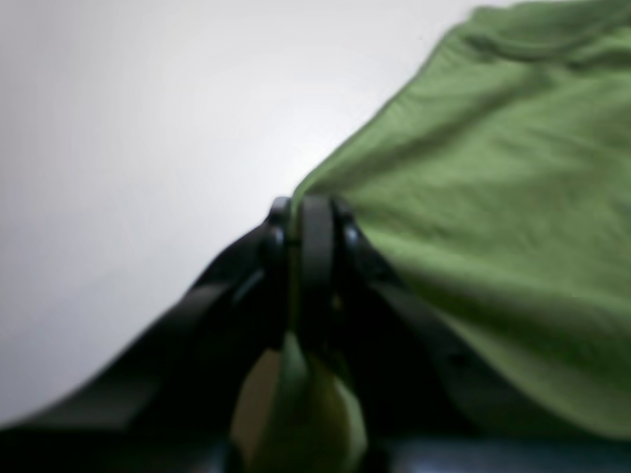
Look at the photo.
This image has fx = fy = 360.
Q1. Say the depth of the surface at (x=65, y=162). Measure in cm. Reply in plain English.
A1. The surface at (x=65, y=162) sits 14.4 centimetres from the camera.

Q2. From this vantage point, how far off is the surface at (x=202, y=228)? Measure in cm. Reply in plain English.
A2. The distance between the camera and the surface at (x=202, y=228) comes out to 14.6 centimetres.

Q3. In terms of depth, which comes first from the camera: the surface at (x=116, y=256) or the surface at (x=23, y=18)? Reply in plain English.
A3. From the camera's viewpoint, the closer of the surface at (x=116, y=256) and the surface at (x=23, y=18) is the surface at (x=116, y=256).

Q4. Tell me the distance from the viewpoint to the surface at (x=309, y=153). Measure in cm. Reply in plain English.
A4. The surface at (x=309, y=153) lies at roughly 16.8 centimetres from the camera.

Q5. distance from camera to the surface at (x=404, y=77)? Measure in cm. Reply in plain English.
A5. The distance between the camera and the surface at (x=404, y=77) comes out to 19.2 centimetres.

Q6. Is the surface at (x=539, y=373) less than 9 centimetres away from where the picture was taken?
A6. no

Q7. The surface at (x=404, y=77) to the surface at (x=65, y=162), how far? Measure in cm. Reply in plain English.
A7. distance from the surface at (x=404, y=77) to the surface at (x=65, y=162) is roughly 16.5 centimetres

